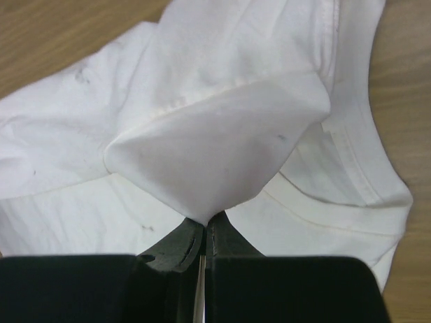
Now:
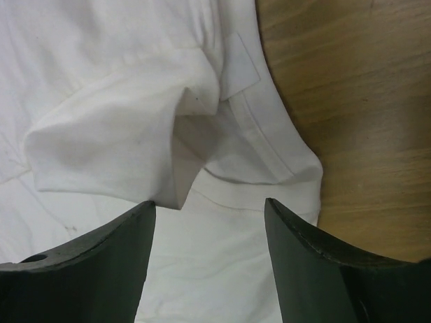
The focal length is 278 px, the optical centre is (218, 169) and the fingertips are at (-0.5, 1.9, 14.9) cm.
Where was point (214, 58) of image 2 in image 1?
[326, 84]
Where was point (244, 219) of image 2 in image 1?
[325, 235]
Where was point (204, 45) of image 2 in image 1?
[320, 70]
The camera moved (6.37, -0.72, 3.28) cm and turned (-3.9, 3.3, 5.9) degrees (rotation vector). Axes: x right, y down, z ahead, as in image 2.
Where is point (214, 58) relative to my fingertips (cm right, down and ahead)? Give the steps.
Same point in image 1: (326, 84)
Lens distortion: small
Corrected for the turn = (326, 84) rotated by (3.9, -3.3, -5.9) degrees = (300, 55)
Shift in x = 300 - 214 = 86 px
Pixels from centre = 300 - 218 = 82 px
Depth = (focal length · move right - pixels from centre · move ahead) / shift = (278 · 6.37 - 82 · 3.28) / 86 = (1770.86 - 268.96) / 86 = 1501.9 / 86 = 17.5 cm
Right of the camera = (x - centre x) · depth / focal length = (214 - 218) · 17.5 / 278 = -0.3 cm
Down from the camera = (y - centre y) · depth / focal length = (58 - 169) · 17.5 / 278 = -7.0 cm
From the fingertips = (right, down, depth) - fingertips = (-0.3, -7.0, 17.5) - (-0.5, 1.9, 14.9) = (0.2, -8.9, 2.6) cm
Between the fingers? no
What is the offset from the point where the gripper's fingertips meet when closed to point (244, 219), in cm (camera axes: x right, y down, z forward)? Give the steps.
Same point in image 1: (325, 235)
Lens distortion: small
Corrected for the turn = (325, 235) rotated by (3.9, -3.3, -5.9) degrees = (311, 204)
Shift in x = 311 - 244 = 67 px
Pixels from centre = 311 - 218 = 93 px
Depth = (focal length · move right - pixels from centre · move ahead) / shift = (278 · 6.37 - 93 · 3.28) / 67 = (1770.86 - 305.04) / 67 = 1465.82 / 67 = 21.9 cm
Right of the camera = (x - centre x) · depth / focal length = (244 - 218) · 21.9 / 278 = 2.0 cm
Down from the camera = (y - centre y) · depth / focal length = (219 - 169) · 21.9 / 278 = 3.9 cm
From the fingertips = (right, down, depth) - fingertips = (2.0, 3.9, 21.9) - (-0.5, 1.9, 14.9) = (2.5, 2.0, 7.0) cm
Between the fingers? no
